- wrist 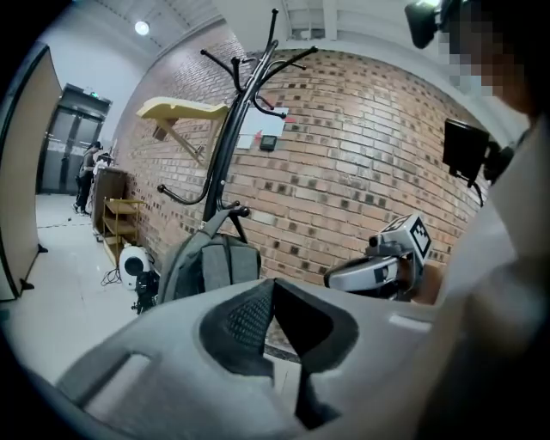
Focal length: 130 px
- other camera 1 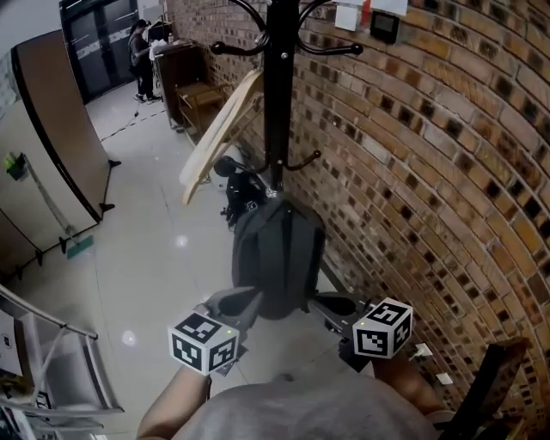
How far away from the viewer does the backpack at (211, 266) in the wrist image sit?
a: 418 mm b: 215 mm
b
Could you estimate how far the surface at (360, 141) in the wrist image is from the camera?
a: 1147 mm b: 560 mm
b
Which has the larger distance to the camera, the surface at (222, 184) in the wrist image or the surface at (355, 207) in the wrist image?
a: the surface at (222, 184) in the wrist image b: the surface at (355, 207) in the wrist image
b
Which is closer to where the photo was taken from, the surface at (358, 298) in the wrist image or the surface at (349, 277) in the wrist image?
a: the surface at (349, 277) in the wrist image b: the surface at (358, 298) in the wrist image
b
